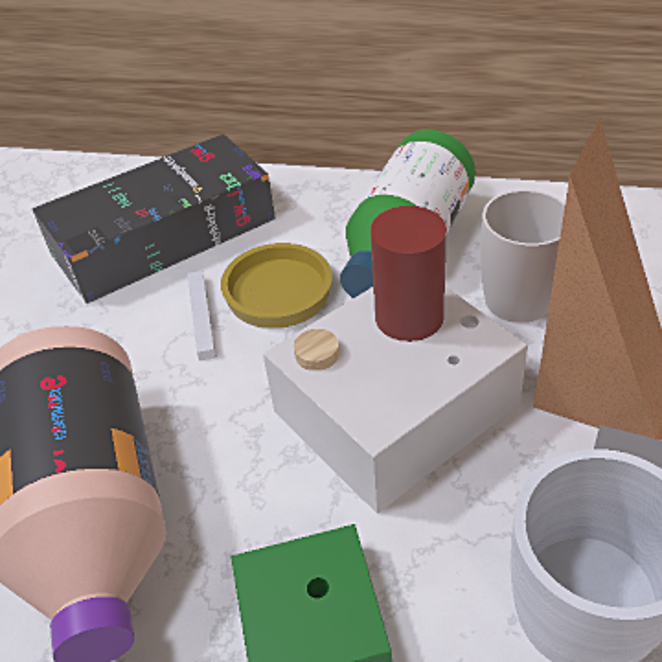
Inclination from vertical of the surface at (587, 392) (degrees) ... 0°
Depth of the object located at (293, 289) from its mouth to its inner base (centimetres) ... 0.9 centimeters
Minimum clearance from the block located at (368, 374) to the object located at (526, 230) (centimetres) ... 3.5 centimeters
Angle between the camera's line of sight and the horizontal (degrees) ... 45°
